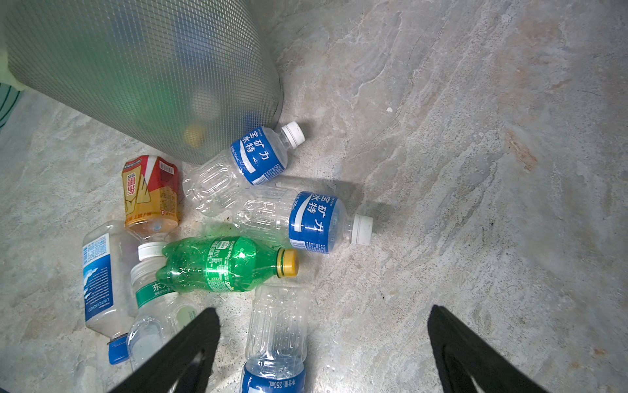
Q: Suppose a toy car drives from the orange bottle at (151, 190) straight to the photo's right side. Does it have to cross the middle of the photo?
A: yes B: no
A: A
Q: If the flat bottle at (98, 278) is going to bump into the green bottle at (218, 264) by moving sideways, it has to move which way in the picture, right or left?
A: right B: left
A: A
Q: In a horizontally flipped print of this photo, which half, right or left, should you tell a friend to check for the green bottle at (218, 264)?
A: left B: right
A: B
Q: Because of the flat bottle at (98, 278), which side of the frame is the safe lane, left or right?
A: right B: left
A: A
